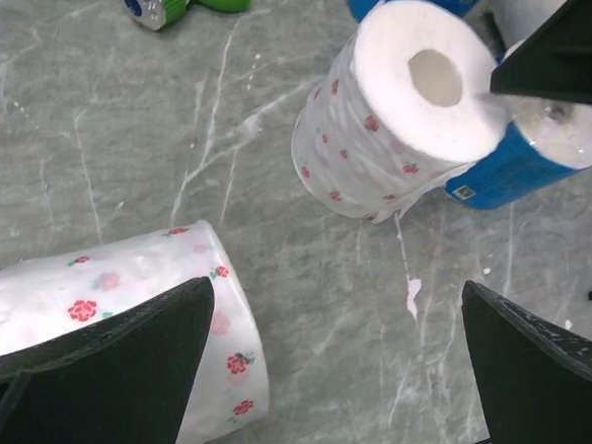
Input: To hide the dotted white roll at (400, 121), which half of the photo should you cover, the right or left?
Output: right
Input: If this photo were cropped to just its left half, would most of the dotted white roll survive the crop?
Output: no
